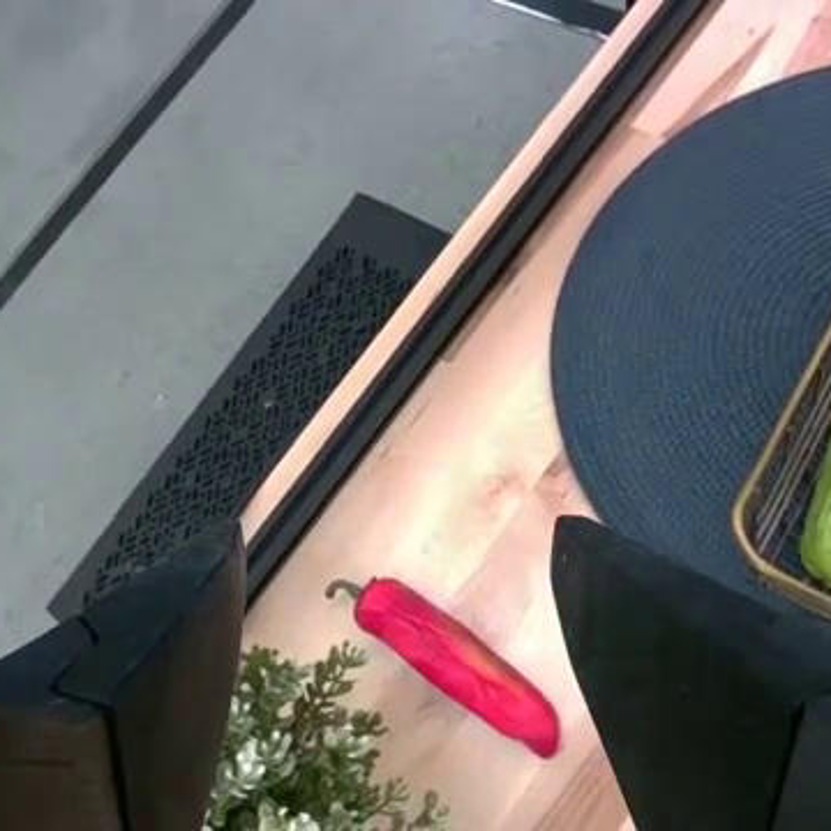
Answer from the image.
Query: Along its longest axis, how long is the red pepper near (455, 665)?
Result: Roughly 12.9 cm.
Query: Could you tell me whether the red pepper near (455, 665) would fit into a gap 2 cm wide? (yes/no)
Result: No.
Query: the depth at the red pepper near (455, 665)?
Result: Roughly 38.3 cm.
